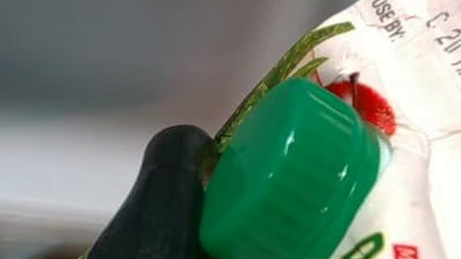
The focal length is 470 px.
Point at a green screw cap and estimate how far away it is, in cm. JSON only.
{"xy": [296, 171], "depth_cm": 6.1}
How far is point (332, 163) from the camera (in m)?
0.062
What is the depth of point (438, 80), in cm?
7.4
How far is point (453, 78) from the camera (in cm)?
7.3
